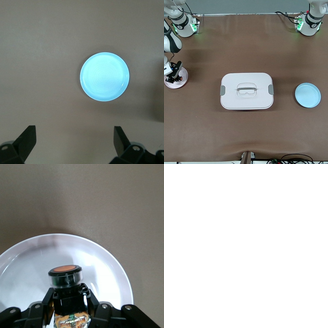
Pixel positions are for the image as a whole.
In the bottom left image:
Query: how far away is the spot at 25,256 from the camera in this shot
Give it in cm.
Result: ~15.4 cm.
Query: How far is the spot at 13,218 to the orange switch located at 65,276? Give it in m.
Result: ~0.096 m.
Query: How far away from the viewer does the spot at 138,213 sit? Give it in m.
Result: ~0.180 m.
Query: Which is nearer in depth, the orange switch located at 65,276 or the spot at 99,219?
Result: The orange switch located at 65,276.
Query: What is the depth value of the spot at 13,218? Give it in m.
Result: ~0.156 m.
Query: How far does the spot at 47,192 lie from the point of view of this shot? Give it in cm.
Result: ~16.0 cm.
